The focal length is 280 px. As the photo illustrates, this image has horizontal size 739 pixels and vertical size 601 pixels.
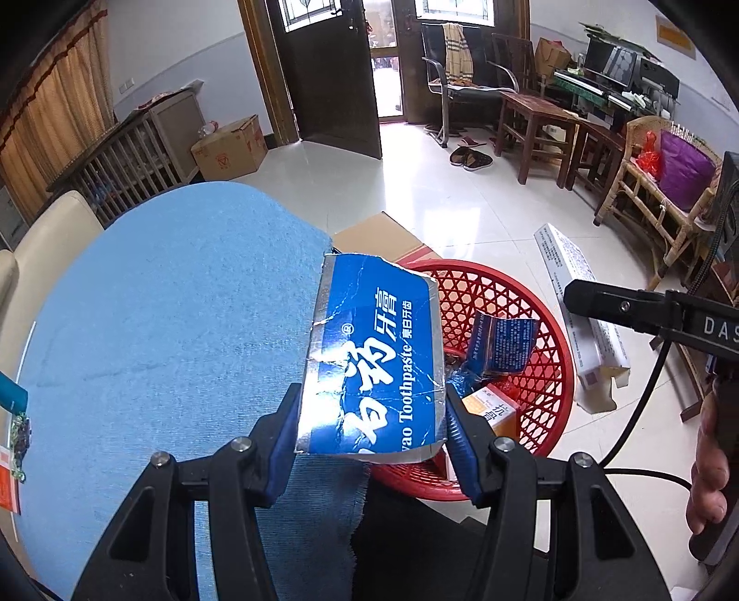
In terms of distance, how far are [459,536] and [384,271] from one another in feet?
0.817

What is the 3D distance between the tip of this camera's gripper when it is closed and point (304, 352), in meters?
0.088

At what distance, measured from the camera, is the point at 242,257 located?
0.278 metres

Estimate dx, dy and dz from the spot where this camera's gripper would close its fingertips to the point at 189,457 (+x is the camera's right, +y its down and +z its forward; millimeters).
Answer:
(-135, 71, 33)

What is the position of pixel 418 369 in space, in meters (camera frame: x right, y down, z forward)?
(0.019, 0.020, 0.105)

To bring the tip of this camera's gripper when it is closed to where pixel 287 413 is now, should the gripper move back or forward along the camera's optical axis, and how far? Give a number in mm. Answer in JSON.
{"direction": "back", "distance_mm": 40}

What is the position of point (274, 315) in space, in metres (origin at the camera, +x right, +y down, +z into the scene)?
(-0.079, -0.001, 0.227)

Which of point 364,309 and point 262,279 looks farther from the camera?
point 262,279

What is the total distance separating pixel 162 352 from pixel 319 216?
4.074 ft

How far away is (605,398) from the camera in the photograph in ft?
0.348

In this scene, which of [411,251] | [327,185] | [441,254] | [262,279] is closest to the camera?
[262,279]

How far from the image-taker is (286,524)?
13.6 centimetres

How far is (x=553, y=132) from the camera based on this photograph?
1.253m

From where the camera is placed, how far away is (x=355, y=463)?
16.7 cm

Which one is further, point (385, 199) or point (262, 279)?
point (385, 199)

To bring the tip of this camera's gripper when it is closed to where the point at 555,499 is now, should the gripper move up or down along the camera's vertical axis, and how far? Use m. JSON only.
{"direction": "down", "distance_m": 0.022}

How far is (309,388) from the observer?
0.312 ft

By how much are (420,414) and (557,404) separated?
0.224 meters

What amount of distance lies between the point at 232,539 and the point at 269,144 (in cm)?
258.7

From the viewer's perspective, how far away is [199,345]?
8.65 inches

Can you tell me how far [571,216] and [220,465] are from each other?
5.429 feet

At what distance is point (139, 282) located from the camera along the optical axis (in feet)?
0.950

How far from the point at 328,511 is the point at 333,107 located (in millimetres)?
2082

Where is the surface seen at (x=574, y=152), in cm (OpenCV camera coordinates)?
(118.7, -95.1, 110.3)

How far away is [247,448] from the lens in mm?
70

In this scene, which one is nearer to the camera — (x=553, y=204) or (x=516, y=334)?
(x=516, y=334)

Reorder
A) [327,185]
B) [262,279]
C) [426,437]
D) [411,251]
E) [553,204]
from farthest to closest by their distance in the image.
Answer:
[327,185] > [553,204] > [411,251] > [262,279] > [426,437]
